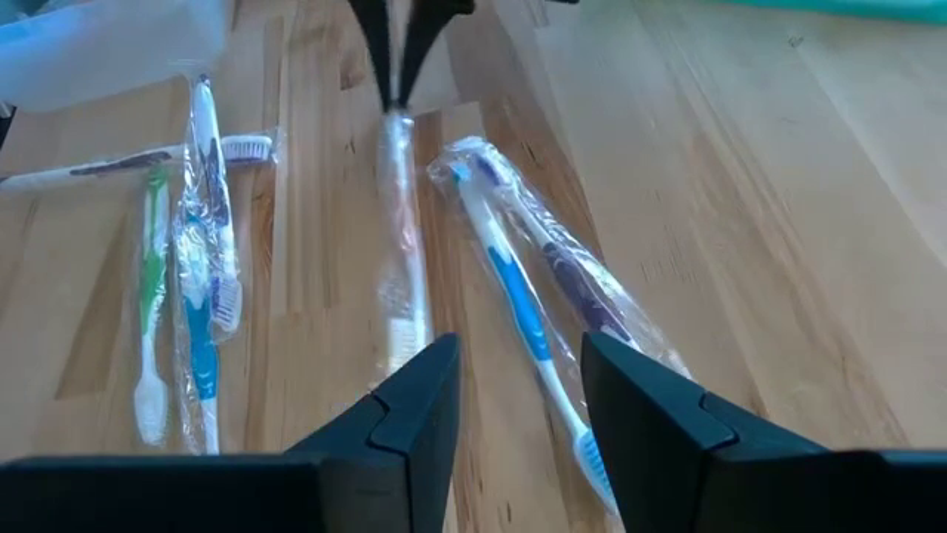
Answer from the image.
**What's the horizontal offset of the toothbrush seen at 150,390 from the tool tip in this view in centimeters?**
left: 17.3

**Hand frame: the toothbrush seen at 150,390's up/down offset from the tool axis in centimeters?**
down: 8.2

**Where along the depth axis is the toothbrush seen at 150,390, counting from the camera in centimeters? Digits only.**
23.1

